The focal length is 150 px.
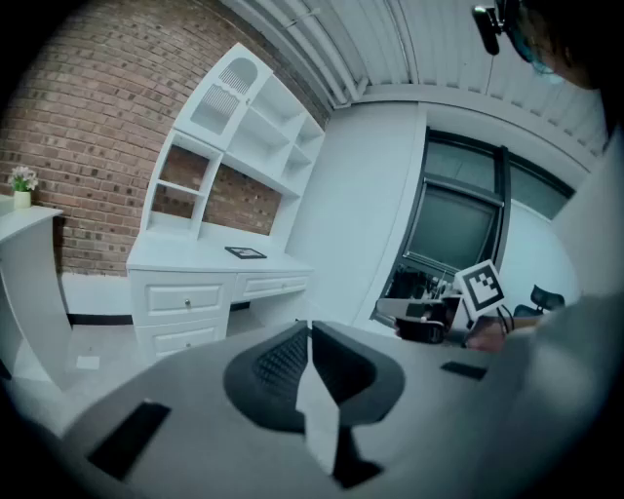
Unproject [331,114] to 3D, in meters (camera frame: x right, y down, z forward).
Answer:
(0.265, -1.729, 1.466)

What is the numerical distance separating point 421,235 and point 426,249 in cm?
13.8

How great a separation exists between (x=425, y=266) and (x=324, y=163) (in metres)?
1.457

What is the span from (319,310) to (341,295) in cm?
27.6

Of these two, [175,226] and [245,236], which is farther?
[245,236]

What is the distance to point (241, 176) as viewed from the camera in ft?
3.421

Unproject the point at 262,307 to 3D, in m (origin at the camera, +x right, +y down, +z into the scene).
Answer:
(-0.476, 0.565, 1.356)

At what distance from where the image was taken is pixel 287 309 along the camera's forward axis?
1.201m

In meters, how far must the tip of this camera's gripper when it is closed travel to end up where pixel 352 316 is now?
1.269

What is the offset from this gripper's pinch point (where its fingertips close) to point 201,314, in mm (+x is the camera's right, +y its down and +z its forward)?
(-446, 203, 370)

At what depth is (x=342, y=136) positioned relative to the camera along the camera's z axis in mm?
1368

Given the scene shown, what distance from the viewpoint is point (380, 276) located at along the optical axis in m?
1.123

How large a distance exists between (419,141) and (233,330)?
2392mm

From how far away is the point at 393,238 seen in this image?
1.091 m

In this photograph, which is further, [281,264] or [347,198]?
[347,198]

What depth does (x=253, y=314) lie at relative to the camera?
56.26 inches

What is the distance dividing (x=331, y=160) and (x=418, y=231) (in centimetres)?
113.5

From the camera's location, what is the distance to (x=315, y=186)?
1.472m

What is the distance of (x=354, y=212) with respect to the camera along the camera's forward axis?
4.134ft

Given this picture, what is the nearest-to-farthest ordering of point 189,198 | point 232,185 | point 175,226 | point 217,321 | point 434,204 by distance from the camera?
point 217,321
point 175,226
point 189,198
point 232,185
point 434,204

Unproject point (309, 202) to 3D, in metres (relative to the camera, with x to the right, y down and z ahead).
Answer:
(-0.017, -0.503, 1.492)

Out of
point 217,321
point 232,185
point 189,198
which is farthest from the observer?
point 232,185

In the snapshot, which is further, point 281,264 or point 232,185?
point 232,185

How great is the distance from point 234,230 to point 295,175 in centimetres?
71.3

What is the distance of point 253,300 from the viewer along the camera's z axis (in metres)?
1.443

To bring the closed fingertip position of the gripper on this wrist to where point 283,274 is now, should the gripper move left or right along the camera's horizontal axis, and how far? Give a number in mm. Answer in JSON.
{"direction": "left", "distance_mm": 163}

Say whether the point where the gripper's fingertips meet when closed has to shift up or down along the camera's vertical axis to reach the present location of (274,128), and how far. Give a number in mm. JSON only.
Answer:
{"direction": "up", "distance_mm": 863}
